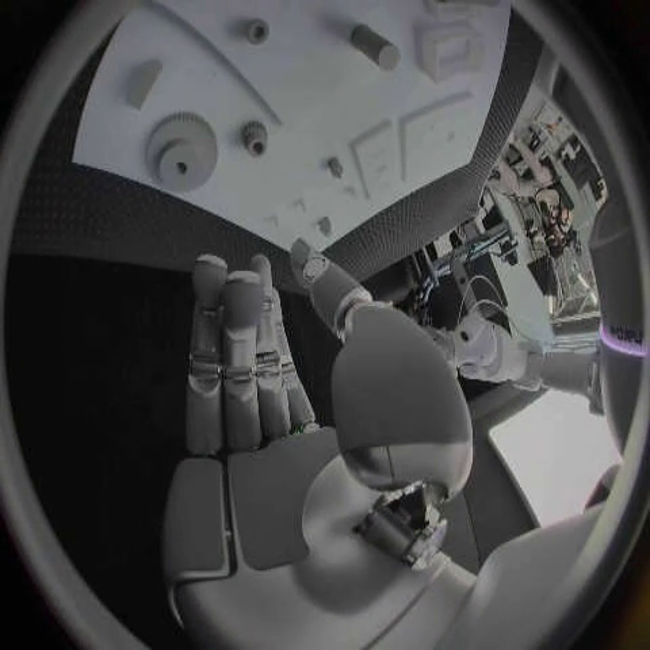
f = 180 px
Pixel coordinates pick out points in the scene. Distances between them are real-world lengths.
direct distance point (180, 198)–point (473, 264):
1.349 m
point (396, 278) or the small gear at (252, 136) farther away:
Point (396, 278)
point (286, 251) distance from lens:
0.323 m
